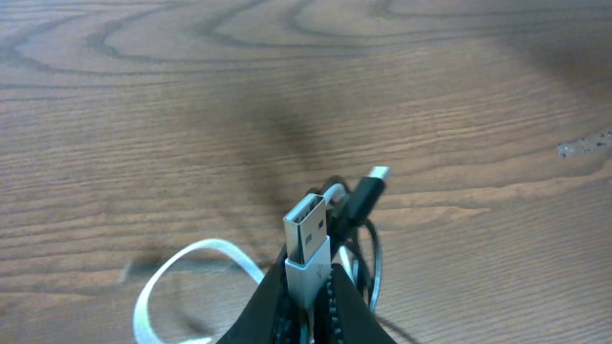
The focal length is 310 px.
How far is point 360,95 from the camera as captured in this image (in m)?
0.327

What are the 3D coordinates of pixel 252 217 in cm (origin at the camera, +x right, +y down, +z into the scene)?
(-5.1, 4.2, 28.8)

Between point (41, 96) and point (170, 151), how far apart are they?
141 mm

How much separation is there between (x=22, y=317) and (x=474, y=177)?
42.4 cm

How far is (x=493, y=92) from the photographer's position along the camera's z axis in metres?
0.340

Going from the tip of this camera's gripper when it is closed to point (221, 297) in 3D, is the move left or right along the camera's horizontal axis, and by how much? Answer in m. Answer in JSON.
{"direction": "left", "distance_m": 0.075}

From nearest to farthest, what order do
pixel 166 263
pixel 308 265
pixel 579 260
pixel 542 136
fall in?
pixel 308 265 < pixel 166 263 < pixel 579 260 < pixel 542 136

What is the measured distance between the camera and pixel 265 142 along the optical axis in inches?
12.06

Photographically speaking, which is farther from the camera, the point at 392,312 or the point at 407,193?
the point at 407,193

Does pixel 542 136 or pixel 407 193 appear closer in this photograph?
pixel 407 193

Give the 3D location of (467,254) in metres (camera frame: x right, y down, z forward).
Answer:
(0.151, 0.078, 0.294)

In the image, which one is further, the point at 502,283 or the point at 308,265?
the point at 502,283

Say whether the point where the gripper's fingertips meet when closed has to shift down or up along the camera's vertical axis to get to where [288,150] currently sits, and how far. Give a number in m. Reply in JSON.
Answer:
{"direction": "up", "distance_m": 0.055}

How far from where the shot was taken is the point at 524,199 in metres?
0.312

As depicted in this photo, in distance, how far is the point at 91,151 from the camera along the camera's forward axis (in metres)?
0.292

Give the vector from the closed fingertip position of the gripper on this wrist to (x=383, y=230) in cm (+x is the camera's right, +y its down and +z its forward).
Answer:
(7.2, 2.2, 19.8)

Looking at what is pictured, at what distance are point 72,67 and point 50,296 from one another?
0.218 metres

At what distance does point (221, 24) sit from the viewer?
0.336 metres

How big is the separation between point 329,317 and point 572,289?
33.9 centimetres

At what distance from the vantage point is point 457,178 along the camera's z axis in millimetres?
312

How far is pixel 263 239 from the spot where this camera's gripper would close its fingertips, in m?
0.195

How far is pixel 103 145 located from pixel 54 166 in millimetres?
47

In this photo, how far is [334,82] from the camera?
0.328m

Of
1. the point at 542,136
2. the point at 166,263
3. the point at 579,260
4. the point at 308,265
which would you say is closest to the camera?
the point at 308,265

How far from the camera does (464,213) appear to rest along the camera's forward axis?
0.303m

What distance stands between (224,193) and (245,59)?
0.472 ft

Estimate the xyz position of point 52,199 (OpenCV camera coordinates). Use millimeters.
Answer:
(-232, 24, 278)
